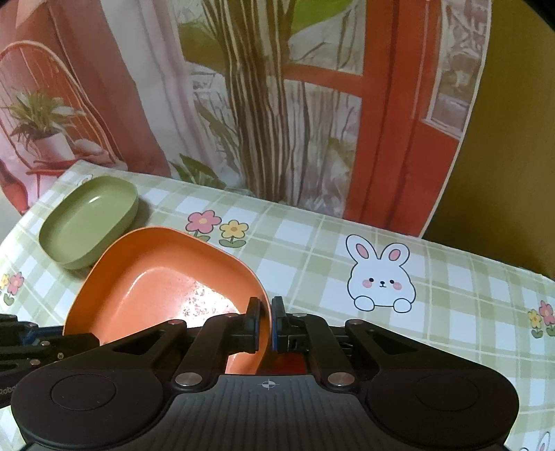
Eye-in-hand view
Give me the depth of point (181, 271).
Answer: 17.2 cm
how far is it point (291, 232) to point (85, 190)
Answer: 30.7 cm
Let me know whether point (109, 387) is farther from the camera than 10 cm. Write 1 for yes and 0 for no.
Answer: 0
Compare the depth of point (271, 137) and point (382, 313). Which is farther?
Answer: Point (271, 137)
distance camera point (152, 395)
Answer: 4.7 cm
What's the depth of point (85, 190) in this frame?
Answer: 31.5 cm
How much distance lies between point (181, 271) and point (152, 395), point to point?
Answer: 13.0 cm
